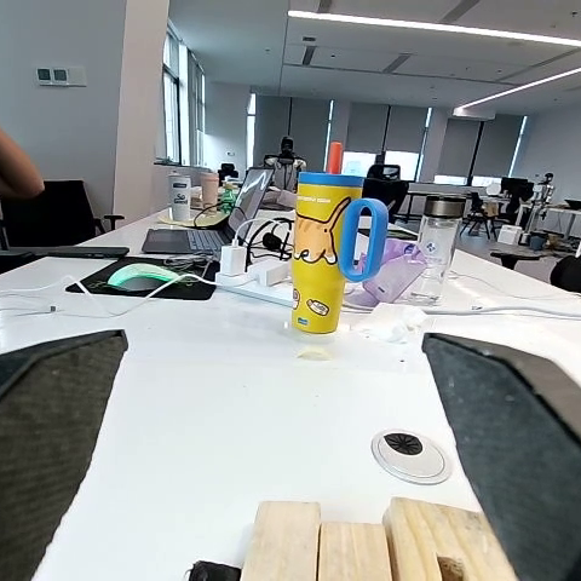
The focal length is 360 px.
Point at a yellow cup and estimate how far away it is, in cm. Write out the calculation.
Pixel: (326, 194)
Edge pixels: (312, 331), (331, 174)
Size in pixels = √((331 - 312)² + (331 - 174)²) = 158 px
Actual size ≈ 20.2 cm
Depth = focal length × actual size / size in pixels = 360 × 20.2 / 158 = 46.0 cm
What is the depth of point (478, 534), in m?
0.197
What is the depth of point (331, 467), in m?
0.269
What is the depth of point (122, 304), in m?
0.558
